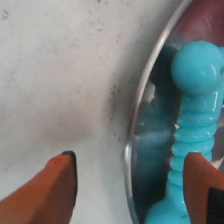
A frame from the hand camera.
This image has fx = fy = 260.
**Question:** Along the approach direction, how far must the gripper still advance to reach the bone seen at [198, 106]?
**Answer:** I'd say 0.043 metres.

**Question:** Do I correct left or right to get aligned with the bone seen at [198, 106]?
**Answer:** From what I can see, right.

